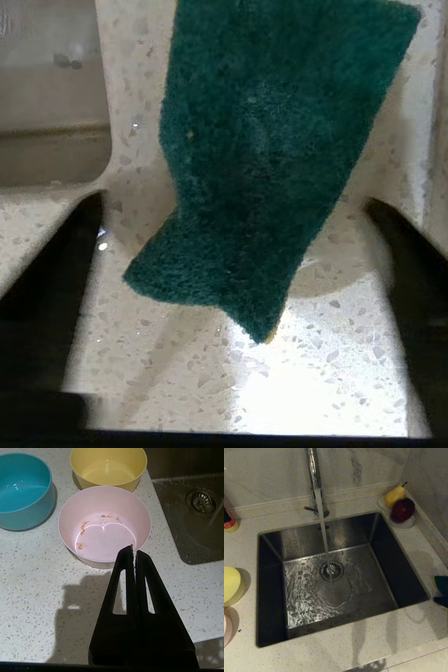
From this vantage point, how far off is pixel 387,360?
A) 5 cm
B) 8 cm
C) 26 cm
D) 15 cm
Answer:
D
From this vantage point, how far off is pixel 191,342?
A) 14 cm
B) 31 cm
Answer:
A
From this vantage point, how far off is pixel 293,344?
A) 9 cm
B) 23 cm
C) 6 cm
D) 14 cm
Answer:
D
From this vantage point, how far off is pixel 107,374?
A) 8 cm
B) 25 cm
C) 14 cm
Answer:
C
From this vantage point, how far off is pixel 357,384?
A) 8 cm
B) 15 cm
Answer:
B
From this vantage point, how far off is pixel 146,423?
A) 15 cm
B) 9 cm
Answer:
A
How far is pixel 162,365 from me, looking through this camera?
A) 31 cm
B) 21 cm
C) 14 cm
Answer:
C
Measure pixel 191,342 to pixel 293,344, straight line.
A) 7 cm
B) 4 cm
Answer:
B
